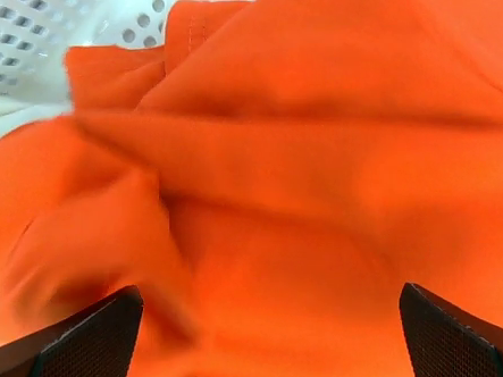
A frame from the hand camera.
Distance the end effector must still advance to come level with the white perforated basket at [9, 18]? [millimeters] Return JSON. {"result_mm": 125}
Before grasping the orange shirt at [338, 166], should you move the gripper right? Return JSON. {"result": true}
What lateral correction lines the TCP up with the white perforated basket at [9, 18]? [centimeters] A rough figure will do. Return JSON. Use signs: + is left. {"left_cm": 12}
